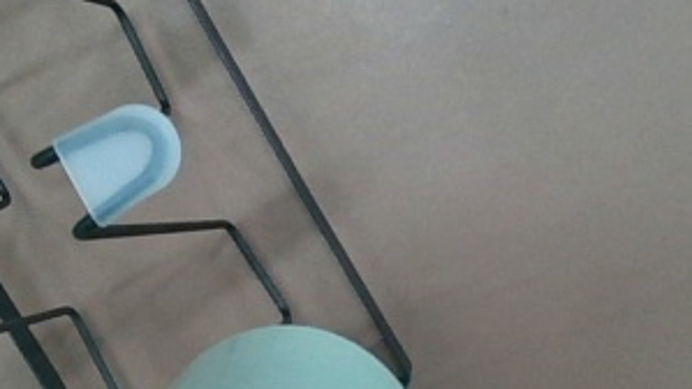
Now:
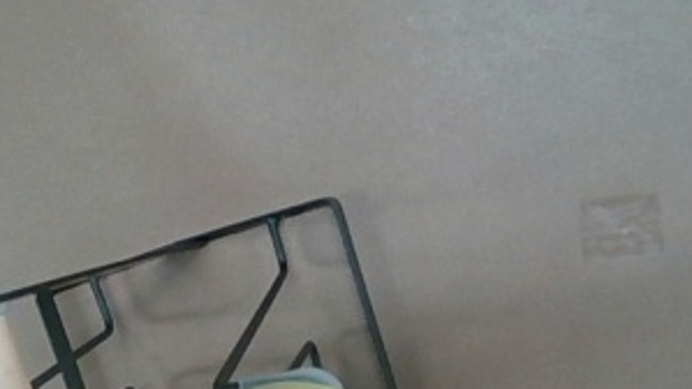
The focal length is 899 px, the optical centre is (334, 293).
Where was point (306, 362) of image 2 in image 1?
[122, 38]
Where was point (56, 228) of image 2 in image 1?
out of view
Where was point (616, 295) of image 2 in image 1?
out of view
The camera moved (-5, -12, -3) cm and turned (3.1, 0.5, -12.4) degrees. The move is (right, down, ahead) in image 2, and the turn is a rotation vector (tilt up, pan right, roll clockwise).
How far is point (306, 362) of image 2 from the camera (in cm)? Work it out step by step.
In image 1: (122, 38)
Lens distortion: small
Without the rotation = (122, 38) rotated by (-3.1, -0.5, 12.4) degrees = (171, 49)
Disparity in y = 49 - 362 = -313 px
Pixels from centre = 49 - 293 = -244 px
Depth = (focal length * move down - pixels from centre * move ahead) / disparity = (899 * (-12) - (-244) * (-3)) / (-313) = (-10788 - 732) / (-313) = -11520 / (-313) = 36.8 cm
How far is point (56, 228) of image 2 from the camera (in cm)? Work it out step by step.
In image 1: out of view, so can't triangulate
Depth by eye: about 37.4 cm
